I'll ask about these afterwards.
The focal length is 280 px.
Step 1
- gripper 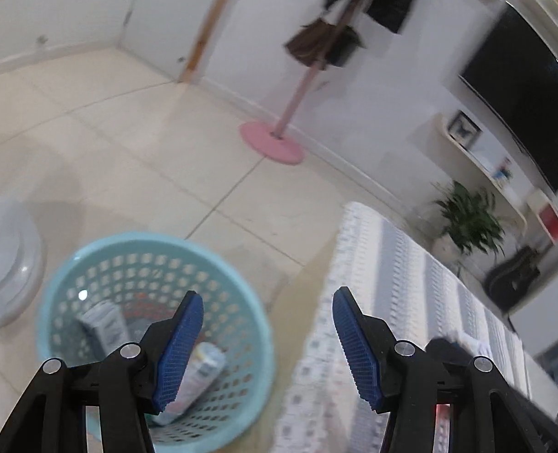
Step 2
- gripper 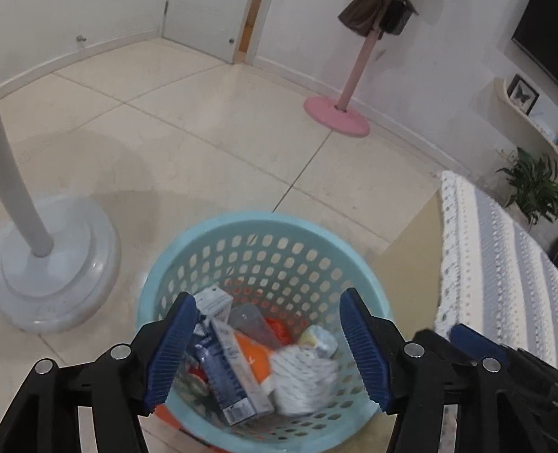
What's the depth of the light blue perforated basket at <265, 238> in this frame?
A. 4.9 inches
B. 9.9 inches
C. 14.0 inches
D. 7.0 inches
C

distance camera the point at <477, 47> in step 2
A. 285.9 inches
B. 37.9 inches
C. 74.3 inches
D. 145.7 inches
B

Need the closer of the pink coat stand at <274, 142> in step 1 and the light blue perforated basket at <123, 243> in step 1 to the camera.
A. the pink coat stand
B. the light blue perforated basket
B

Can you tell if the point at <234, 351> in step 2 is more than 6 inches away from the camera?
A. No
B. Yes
B

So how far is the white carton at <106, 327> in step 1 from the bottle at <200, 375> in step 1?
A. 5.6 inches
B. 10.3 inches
A

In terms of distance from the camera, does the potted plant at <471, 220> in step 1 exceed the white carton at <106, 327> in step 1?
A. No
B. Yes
B

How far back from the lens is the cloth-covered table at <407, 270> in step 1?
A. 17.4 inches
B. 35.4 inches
A

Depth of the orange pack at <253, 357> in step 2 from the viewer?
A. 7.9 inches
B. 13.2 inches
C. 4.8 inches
B

